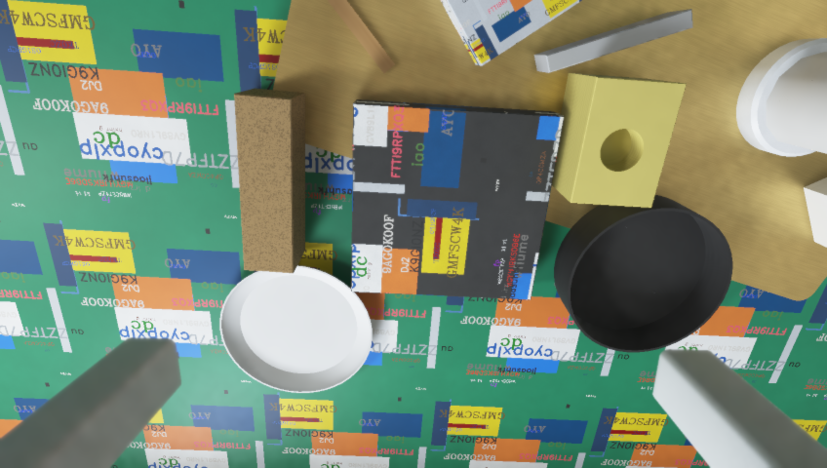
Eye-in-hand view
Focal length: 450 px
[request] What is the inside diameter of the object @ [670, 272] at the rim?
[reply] About 5.4 inches
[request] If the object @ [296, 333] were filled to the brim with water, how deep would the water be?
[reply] About 0.4 inches
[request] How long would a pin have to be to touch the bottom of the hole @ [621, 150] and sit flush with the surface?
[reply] About 0.8 inches
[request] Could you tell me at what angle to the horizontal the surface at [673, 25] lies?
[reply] About 0°
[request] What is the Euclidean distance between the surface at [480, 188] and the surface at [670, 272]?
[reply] About 8.2 inches
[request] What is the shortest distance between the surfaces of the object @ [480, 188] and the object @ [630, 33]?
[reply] About 1.2 inches
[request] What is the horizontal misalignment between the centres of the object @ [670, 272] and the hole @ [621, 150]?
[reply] About 5.2 inches
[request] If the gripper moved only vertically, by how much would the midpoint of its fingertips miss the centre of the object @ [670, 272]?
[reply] About 9.5 inches
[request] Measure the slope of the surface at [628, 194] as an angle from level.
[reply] About 0°
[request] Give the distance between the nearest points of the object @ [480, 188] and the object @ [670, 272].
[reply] About 1.0 inches
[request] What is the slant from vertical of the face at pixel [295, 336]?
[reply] About 90°
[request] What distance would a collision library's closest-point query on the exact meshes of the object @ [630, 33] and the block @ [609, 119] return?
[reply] About 0.3 inches
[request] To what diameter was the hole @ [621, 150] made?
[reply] About 1.2 inches
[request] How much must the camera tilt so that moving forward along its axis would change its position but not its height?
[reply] About 68°
